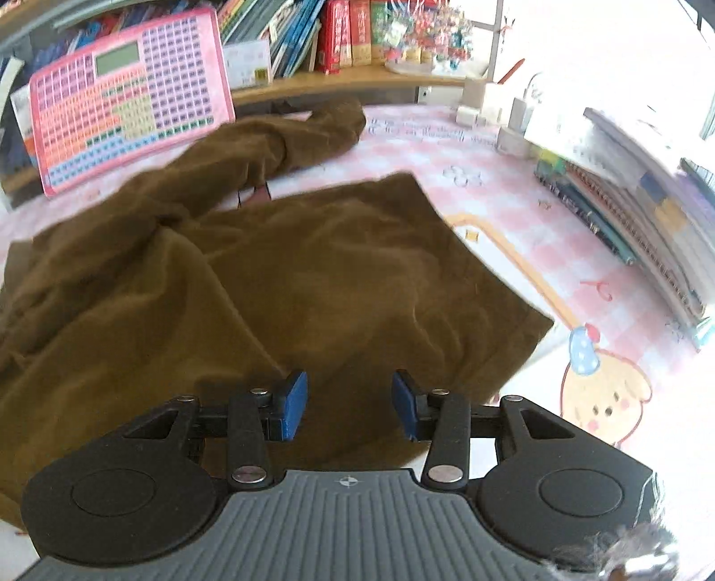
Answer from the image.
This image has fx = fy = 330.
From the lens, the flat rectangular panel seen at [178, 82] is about 35.6 cm away.
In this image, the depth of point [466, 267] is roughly 19.3 cm.
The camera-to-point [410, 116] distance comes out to 44.5 cm.
